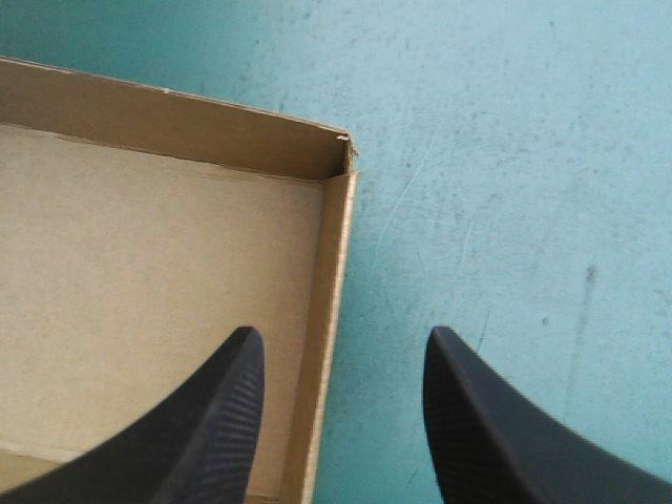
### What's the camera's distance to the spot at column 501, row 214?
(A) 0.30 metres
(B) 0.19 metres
(A)

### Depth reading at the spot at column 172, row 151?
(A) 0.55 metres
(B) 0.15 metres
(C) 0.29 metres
(C)

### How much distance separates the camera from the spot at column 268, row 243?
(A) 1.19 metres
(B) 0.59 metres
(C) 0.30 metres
(C)

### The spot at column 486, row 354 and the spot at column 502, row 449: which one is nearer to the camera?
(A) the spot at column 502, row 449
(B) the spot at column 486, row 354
(A)

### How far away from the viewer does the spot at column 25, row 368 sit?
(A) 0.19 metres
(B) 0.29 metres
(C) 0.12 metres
(B)

